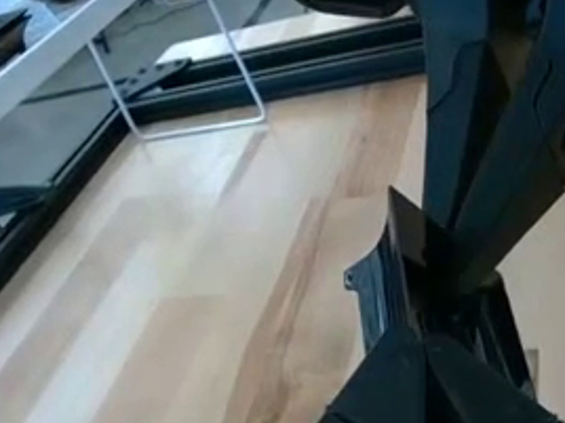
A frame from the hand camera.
In this picture, how far from the camera is pixel [224, 417] in cm?
31.9 centimetres.
pixel [547, 156] or pixel [245, 133] nearer to camera
Pixel [547, 156].
Looking from the camera, how much further away is pixel [180, 139] than pixel [384, 413] in cm?
50.5 centimetres.
What depth would a depth sensor at the camera report for pixel [475, 182] in cm?
13.9 centimetres.
please estimate depth for pixel [102, 363]
In cm, please.
38.7 centimetres.
What is the Euclidean distance between pixel [547, 156] and pixel [245, 133] in cm?
42.4 centimetres.
